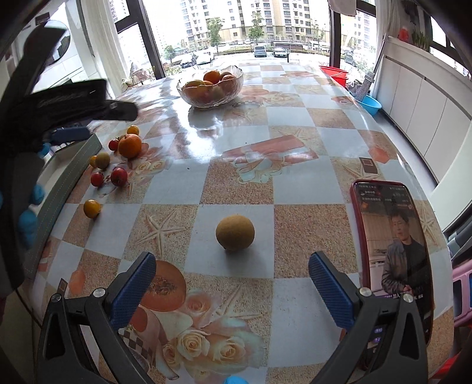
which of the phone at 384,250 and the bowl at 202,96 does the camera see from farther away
bowl
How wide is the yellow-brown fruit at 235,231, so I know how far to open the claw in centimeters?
2.6
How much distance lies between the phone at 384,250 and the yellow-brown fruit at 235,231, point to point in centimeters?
11.8
